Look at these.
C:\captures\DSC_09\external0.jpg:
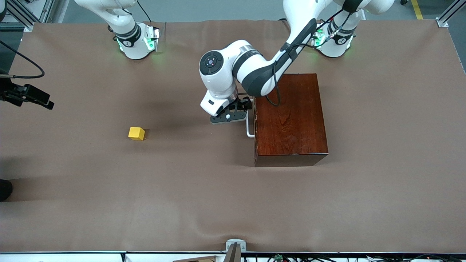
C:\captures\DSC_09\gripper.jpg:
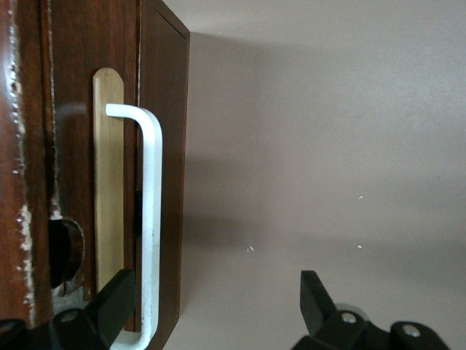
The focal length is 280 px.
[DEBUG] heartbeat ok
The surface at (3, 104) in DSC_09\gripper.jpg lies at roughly 4.5 inches from the camera.
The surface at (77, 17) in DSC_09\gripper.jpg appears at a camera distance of 5.5 inches.
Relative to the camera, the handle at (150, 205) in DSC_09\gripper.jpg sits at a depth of 6.8 inches.
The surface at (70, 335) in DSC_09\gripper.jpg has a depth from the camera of 3.9 inches.
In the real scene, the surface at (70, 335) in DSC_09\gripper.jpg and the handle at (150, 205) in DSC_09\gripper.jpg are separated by 3.3 inches, point to point.
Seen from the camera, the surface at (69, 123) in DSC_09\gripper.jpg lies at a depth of 5.5 inches.
